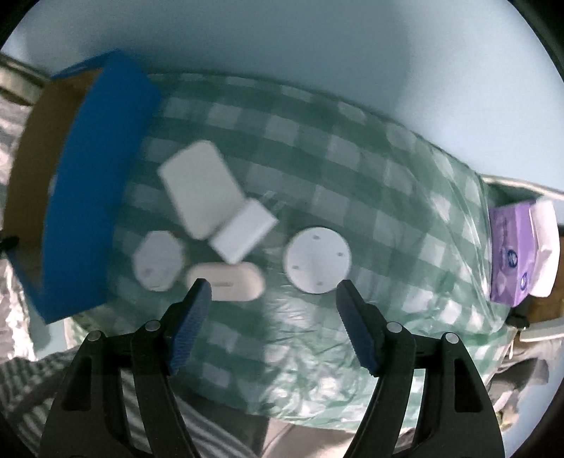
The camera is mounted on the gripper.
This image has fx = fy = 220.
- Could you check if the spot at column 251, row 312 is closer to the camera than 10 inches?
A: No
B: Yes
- B: Yes
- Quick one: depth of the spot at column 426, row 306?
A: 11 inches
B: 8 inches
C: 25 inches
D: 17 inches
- B: 8 inches
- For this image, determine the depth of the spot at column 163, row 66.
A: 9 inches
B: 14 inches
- A: 9 inches
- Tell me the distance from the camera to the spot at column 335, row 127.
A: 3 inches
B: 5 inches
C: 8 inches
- C: 8 inches
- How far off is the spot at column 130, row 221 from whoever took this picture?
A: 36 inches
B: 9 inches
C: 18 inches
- B: 9 inches
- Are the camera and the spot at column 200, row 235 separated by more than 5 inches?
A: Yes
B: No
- A: Yes
